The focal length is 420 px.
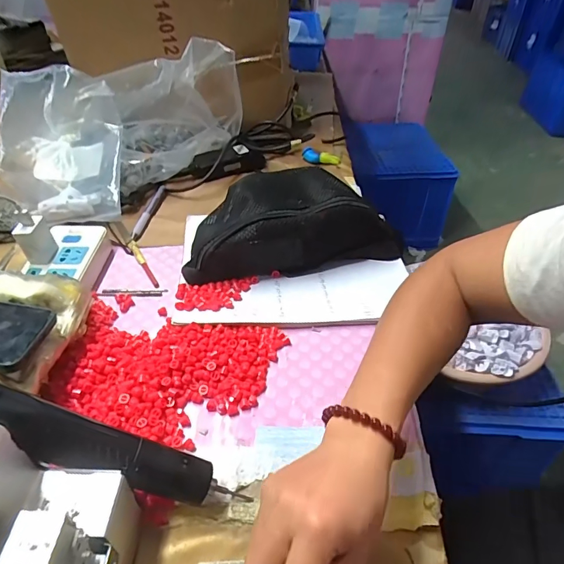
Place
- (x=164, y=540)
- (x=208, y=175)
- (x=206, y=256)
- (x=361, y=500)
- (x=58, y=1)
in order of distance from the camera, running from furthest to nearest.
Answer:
(x=58, y=1) > (x=208, y=175) > (x=206, y=256) > (x=164, y=540) > (x=361, y=500)

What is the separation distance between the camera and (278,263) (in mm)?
544

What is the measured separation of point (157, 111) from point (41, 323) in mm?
503

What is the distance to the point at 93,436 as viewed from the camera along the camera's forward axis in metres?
0.302

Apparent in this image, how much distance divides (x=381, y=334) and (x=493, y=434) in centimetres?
65.4

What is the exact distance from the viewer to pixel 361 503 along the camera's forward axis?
9.45 inches

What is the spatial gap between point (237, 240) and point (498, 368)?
57.7 cm

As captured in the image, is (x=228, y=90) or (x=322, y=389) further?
(x=228, y=90)

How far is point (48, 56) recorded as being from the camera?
1258mm

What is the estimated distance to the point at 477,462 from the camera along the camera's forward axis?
90.4 cm

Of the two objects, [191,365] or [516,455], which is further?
[516,455]

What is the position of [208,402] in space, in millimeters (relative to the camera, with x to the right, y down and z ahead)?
(-71, 117, 411)

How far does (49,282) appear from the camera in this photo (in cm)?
45.4

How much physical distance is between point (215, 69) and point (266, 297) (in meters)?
0.473

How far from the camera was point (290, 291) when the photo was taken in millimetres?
535

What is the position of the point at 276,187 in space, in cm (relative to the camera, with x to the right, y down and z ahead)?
(-0.8, -13.1, 58.6)

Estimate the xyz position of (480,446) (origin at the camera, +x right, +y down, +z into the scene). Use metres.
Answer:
(0.406, 0.336, 0.867)

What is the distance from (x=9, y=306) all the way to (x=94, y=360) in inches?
3.78

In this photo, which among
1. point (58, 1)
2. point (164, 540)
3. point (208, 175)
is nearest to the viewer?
point (164, 540)

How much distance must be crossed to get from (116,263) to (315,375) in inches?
13.09

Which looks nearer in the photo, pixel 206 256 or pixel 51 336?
pixel 51 336

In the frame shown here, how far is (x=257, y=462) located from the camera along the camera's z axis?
1.223 ft

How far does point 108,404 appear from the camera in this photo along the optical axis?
398mm
